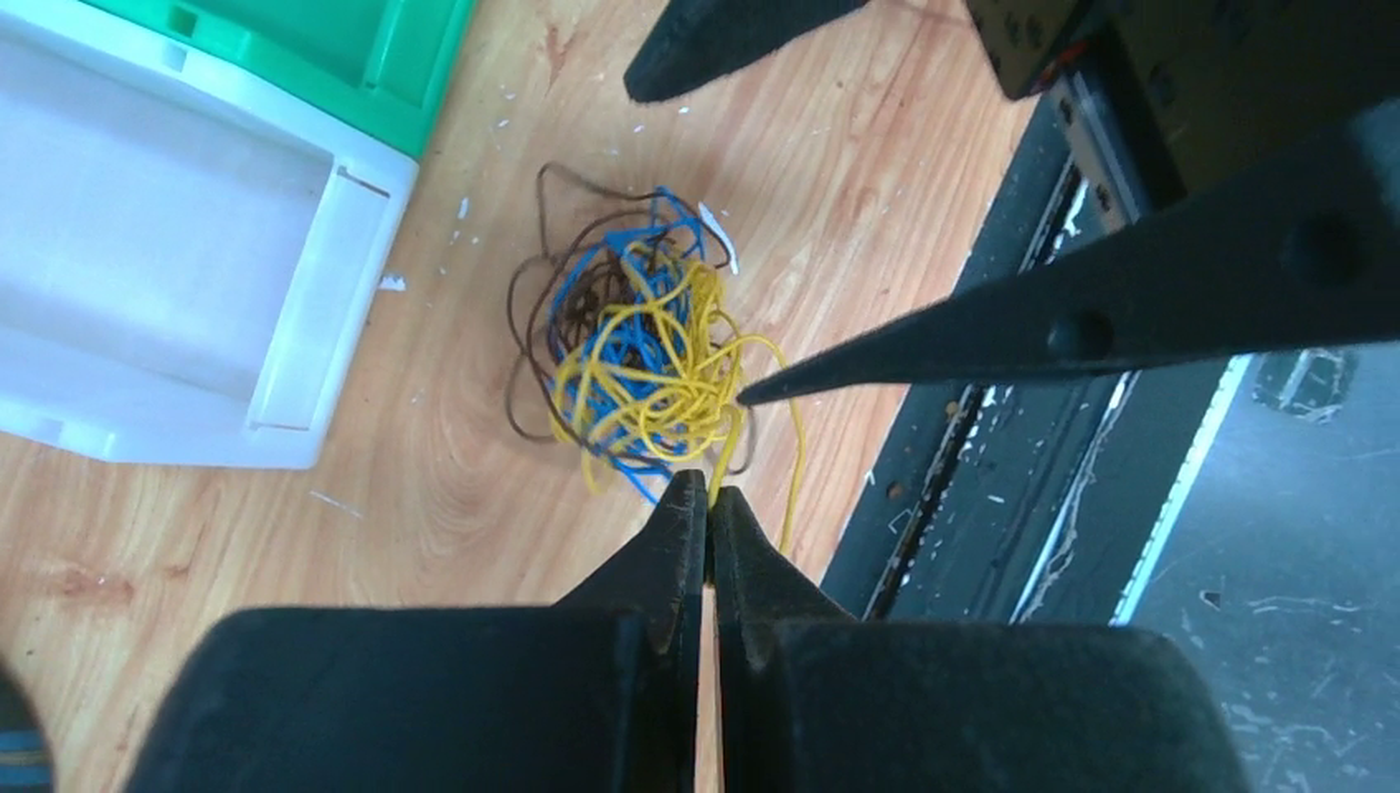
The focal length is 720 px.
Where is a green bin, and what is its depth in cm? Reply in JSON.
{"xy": [372, 83], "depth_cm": 23.6}
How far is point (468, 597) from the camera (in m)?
0.308
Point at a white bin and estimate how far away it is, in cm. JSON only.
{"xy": [202, 205], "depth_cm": 27.0}
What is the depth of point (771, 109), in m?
0.308
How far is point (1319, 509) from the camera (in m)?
0.384
